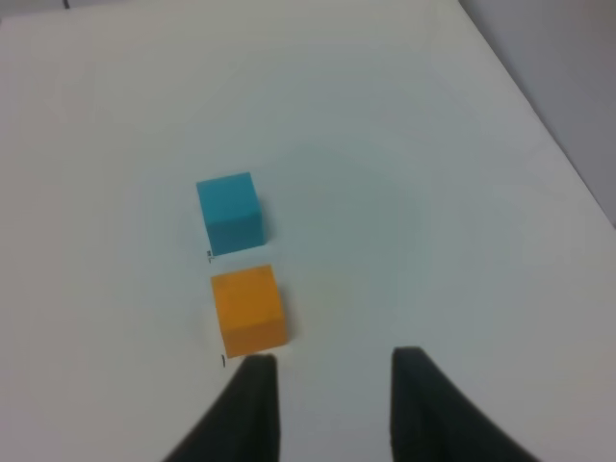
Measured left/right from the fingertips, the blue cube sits 5 centimeters left.
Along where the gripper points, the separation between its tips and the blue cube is 29 centimeters.
